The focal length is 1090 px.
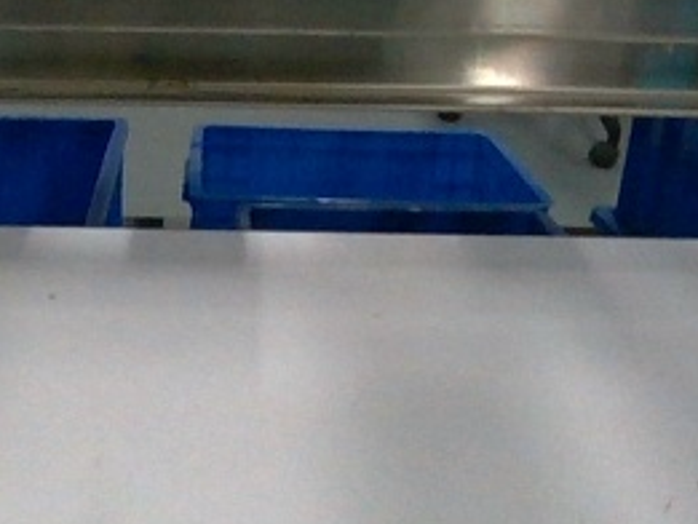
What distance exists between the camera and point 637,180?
1097 millimetres

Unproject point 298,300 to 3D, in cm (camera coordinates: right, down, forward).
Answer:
(-2.3, 1.7, 48.4)

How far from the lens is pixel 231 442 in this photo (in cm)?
39.9

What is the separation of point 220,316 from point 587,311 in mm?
164

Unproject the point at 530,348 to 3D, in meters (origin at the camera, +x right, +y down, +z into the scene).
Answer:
(0.076, 0.037, 0.469)

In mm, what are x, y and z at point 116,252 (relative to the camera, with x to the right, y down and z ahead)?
(-110, -5, 504)

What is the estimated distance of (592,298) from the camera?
51.0 cm

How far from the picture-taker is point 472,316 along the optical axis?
0.488 meters

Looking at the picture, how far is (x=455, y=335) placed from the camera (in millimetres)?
474

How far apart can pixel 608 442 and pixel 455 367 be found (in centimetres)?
6.7

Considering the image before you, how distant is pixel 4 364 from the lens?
42.3cm

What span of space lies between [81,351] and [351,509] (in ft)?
0.442

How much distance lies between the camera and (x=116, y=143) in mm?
1329

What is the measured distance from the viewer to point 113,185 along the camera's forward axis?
4.034 feet

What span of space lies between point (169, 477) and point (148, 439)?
0.071 feet

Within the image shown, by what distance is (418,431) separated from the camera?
0.416m

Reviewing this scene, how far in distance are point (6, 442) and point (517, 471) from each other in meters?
0.186

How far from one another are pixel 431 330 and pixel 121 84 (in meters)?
0.169
